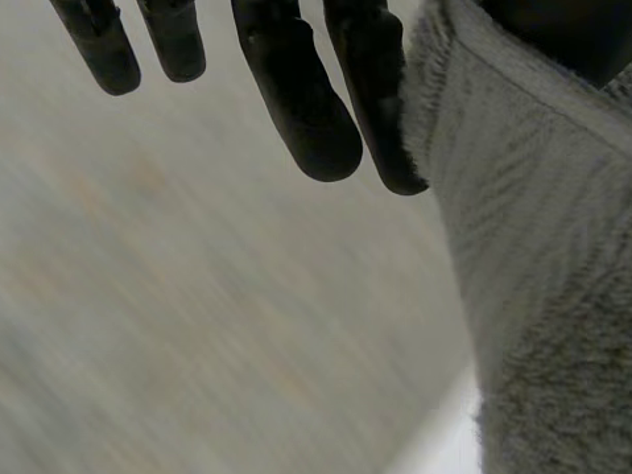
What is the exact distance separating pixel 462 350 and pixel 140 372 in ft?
1.103

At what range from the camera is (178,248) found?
51.9 cm

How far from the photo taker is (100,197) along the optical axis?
0.506m

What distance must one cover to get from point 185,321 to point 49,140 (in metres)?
0.217

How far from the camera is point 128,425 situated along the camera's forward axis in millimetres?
510

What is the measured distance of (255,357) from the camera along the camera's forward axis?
531 millimetres

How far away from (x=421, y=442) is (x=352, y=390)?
0.092m

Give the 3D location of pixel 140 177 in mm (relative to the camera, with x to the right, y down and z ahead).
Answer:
(-172, -59, 513)

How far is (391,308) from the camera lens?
1.820ft

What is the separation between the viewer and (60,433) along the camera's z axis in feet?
1.640

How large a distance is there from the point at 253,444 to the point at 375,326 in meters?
0.171

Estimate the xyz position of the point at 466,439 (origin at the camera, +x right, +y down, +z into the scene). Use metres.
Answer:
(0.144, 0.193, 0.492)

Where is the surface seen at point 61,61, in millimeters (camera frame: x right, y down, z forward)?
(-246, -170, 502)

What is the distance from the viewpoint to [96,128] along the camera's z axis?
1.663 feet

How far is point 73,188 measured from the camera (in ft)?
1.646

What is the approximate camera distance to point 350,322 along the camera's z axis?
1.795ft

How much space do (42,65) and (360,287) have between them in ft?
1.255

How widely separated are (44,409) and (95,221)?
0.183 m
